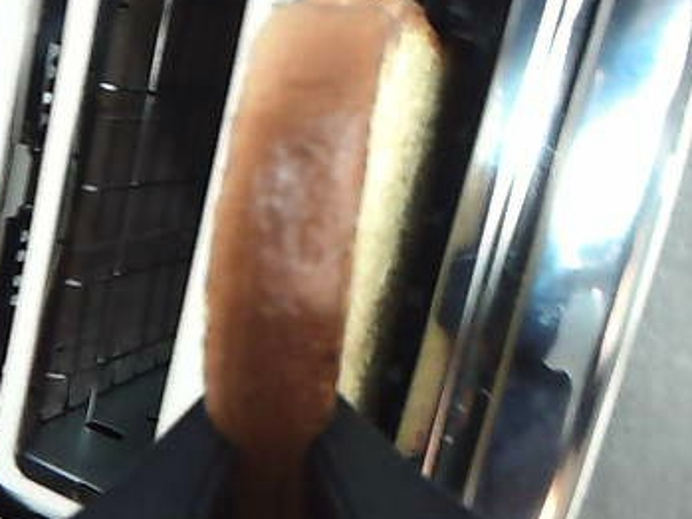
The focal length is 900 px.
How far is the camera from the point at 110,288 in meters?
0.24

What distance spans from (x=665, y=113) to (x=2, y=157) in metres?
0.14

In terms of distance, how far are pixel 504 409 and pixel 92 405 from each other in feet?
0.39

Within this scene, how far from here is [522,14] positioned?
163 millimetres

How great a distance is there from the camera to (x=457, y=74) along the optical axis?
17.5cm

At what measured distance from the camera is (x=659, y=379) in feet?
1.13

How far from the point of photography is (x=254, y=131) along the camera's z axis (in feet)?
0.31

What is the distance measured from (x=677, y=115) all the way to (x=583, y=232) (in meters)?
0.03

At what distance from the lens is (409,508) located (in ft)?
0.30

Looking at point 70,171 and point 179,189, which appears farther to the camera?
point 179,189

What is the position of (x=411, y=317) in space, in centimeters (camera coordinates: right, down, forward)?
(1.3, 1.1, 17.9)

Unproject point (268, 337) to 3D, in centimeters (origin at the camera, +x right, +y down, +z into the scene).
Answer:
(-0.8, 0.8, 9.7)

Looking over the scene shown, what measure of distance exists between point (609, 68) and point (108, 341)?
0.15m

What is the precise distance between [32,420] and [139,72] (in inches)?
3.62

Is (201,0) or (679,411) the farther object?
(679,411)

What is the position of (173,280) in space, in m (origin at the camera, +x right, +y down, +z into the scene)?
(-0.051, 0.006, 0.263)

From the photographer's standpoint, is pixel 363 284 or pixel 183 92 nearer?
pixel 363 284

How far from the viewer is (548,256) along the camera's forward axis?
0.545 ft

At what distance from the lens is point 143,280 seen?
249mm

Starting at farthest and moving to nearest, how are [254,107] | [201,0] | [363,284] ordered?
[201,0], [363,284], [254,107]

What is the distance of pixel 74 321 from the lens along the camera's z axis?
0.743 feet

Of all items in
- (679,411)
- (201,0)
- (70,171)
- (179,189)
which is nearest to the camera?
(70,171)
